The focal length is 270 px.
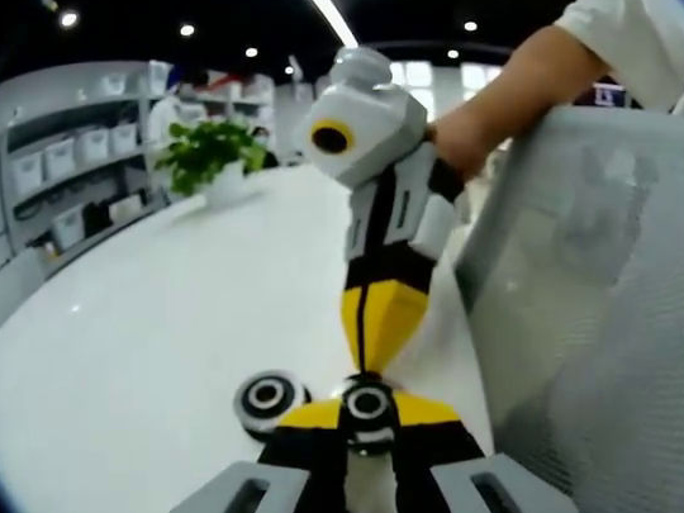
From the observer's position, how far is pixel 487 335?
195 millimetres

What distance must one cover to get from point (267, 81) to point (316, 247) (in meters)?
4.695

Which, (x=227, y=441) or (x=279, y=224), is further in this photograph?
(x=279, y=224)

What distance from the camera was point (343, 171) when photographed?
0.176 metres

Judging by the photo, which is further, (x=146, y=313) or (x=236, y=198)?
(x=236, y=198)

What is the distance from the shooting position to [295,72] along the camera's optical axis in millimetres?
1780

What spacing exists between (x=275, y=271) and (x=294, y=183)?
2.383ft

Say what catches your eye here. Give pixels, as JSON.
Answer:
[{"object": "ceiling strip light", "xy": [321, 3]}]

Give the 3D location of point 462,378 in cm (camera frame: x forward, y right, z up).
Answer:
(14.4, 7.5, -7.6)

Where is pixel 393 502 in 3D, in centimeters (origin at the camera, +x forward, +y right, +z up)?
(8.2, 2.1, -11.1)

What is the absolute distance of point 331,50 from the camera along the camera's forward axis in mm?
3718

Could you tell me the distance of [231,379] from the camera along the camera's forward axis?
0.165m

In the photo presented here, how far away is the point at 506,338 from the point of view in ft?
0.564

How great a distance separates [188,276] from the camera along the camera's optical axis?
0.336 metres

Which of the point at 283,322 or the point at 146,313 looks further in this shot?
the point at 146,313

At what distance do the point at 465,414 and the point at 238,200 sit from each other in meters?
0.856

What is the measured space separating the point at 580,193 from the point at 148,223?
1.176m

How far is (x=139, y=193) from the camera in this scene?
220.4cm
